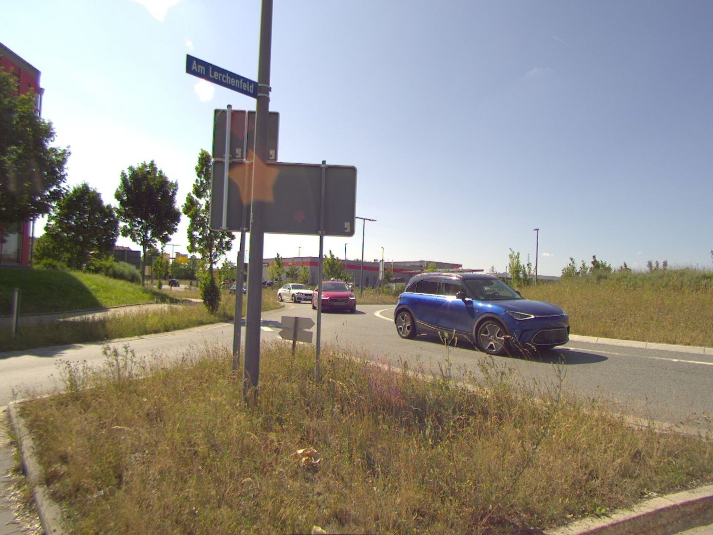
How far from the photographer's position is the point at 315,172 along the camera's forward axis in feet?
18.9

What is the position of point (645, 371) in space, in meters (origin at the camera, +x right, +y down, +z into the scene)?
(4.57, 1.58, 7.18)

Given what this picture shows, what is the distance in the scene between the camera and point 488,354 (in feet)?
27.4

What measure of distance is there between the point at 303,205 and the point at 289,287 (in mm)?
27161

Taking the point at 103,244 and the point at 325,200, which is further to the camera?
the point at 103,244

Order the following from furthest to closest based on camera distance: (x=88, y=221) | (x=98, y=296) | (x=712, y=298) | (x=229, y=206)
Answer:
(x=88, y=221), (x=98, y=296), (x=712, y=298), (x=229, y=206)

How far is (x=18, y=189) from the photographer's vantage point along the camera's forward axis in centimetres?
1354

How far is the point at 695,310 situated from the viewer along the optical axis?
41.1 ft

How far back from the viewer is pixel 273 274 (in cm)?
7465

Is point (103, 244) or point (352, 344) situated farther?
point (103, 244)

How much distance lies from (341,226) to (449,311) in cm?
485

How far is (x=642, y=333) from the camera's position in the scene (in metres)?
11.0

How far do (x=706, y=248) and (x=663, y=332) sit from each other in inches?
403

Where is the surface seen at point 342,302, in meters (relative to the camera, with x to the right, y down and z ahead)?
(-0.67, 1.58, 20.72)

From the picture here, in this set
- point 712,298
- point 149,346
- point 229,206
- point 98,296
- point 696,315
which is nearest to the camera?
point 229,206

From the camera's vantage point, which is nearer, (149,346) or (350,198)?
(350,198)

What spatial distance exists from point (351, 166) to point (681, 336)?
10.0 m

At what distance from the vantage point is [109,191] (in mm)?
25562

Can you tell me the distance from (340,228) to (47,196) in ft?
45.8

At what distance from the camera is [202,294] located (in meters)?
16.7

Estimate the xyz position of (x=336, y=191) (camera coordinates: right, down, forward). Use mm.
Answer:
(-266, -958, 5751)

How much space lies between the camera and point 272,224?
5.67 m

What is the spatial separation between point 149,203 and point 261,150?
2487 cm
